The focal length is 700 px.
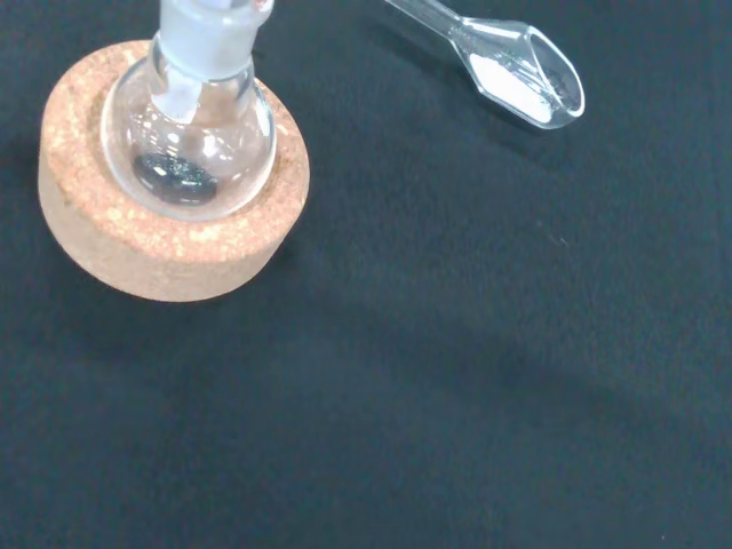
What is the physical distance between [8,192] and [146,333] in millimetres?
59

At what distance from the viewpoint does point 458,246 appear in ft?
0.923

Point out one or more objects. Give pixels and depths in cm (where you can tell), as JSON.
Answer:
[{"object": "clear scoop", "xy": [515, 69]}, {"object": "flask", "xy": [189, 127], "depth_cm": 19.0}]

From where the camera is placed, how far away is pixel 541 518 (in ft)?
0.805

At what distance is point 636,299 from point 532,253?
2.21 inches

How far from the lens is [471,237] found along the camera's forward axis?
287 millimetres

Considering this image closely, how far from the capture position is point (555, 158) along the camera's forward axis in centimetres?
33.1

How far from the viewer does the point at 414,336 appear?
0.254 metres

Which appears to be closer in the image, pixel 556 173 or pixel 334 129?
pixel 334 129

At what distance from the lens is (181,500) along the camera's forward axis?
0.645 feet

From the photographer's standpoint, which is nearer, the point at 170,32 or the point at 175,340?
the point at 170,32

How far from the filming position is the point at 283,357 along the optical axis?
228 mm

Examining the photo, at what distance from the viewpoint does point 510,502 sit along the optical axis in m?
0.242

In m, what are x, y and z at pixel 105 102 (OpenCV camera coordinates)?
(-0.074, -0.049, 0.197)

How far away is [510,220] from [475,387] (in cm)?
8.2

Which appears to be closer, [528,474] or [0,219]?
[0,219]

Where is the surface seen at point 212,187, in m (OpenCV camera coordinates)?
(-0.045, -0.025, 0.201)

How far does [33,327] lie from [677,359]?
25.6cm
